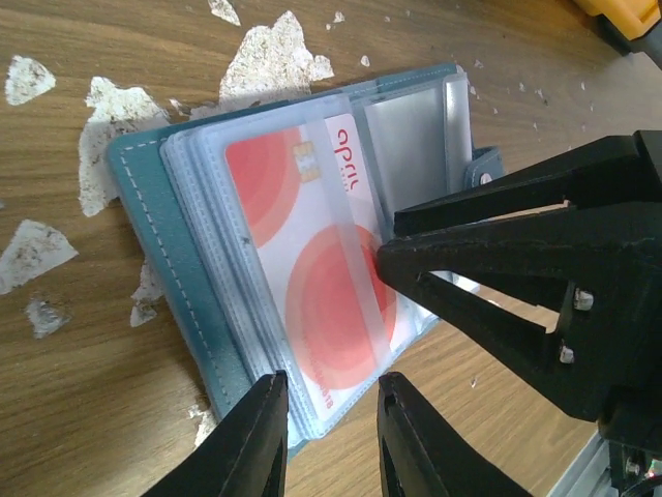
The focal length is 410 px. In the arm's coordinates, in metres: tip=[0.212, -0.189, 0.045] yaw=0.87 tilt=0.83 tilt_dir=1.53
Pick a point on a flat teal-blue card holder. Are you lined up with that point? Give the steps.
Flat teal-blue card holder: at (145, 208)
Where the gripper would land if lowered straight down: (277, 378)
Gap right in the image: about -0.033 m
Gap up in the image: about 0.045 m
Image right, in the arm's axes = (cos(yaw), sin(yaw)) = (cos(0.87), sin(0.87)) = (0.645, 0.764)
Image up, in the arm's axes = (-sin(yaw), cos(yaw)) = (-0.764, 0.645)
Move = gap right * image right + gap up * image up = -0.033 * (0.645, 0.764) + 0.045 * (-0.764, 0.645) = (-0.056, 0.004) m
Goal = tip + move = (0.212, -0.189) + (-0.056, 0.004) = (0.156, -0.185) m
Length of the move = sqrt((-0.056)^2 + 0.004^2) = 0.056 m
Lined up (within 0.02 m)? 0.056 >= 0.02, so no
